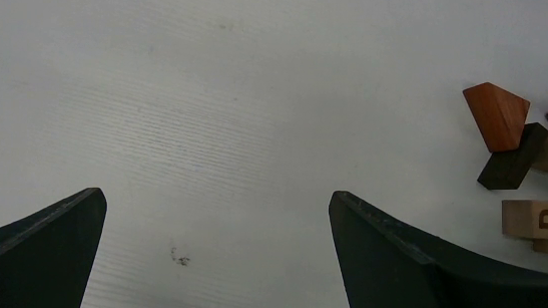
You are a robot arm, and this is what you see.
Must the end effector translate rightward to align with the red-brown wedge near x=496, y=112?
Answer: yep
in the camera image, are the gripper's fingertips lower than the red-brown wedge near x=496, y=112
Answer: yep
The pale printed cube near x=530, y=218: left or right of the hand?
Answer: right
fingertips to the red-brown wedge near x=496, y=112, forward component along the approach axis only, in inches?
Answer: 5.7 in
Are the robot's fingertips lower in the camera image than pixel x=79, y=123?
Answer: yep
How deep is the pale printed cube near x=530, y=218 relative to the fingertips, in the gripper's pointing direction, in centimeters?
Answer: 7.5 cm
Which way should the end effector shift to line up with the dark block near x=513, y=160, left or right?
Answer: right
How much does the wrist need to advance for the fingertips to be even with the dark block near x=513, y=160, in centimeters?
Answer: 11.3 cm
